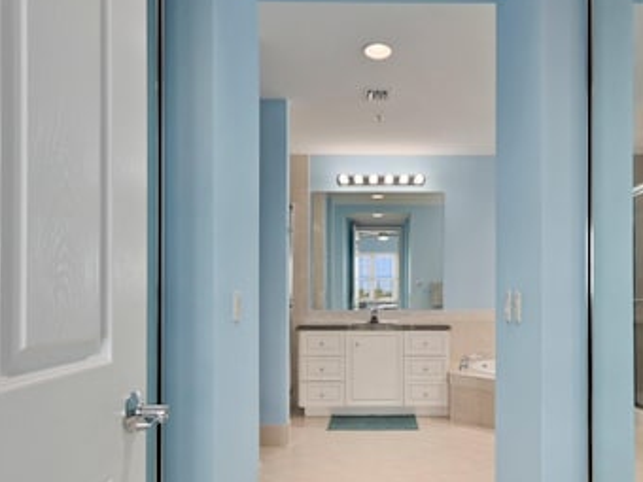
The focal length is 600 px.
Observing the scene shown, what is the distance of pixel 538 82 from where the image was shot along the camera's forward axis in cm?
205

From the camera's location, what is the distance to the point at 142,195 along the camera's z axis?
113 cm

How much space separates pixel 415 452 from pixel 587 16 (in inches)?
127

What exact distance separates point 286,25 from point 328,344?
10.3 feet

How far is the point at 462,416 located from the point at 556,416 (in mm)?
3512

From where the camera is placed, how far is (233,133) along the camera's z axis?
238 centimetres

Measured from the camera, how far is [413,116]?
475cm

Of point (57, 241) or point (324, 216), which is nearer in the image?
point (57, 241)

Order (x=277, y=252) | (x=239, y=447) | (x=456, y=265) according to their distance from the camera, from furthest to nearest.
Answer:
(x=456, y=265)
(x=277, y=252)
(x=239, y=447)

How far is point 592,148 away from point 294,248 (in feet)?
13.2

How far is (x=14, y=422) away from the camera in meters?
0.72

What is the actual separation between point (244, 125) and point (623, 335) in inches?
65.6

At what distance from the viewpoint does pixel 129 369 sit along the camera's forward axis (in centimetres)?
104

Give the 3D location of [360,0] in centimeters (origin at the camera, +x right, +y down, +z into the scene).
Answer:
(19, -108, 279)

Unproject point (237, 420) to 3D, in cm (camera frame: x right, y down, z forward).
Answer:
(-33, 72, 236)

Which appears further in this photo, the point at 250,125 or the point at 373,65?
the point at 373,65

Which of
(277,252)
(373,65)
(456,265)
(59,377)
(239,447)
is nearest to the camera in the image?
(59,377)

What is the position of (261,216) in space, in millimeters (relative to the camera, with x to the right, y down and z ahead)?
(-439, -176, 4700)

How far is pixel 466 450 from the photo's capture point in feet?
13.9

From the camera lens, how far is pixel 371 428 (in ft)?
16.7

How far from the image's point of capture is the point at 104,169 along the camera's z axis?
98cm

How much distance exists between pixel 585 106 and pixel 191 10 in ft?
4.48

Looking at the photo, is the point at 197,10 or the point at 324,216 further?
the point at 324,216
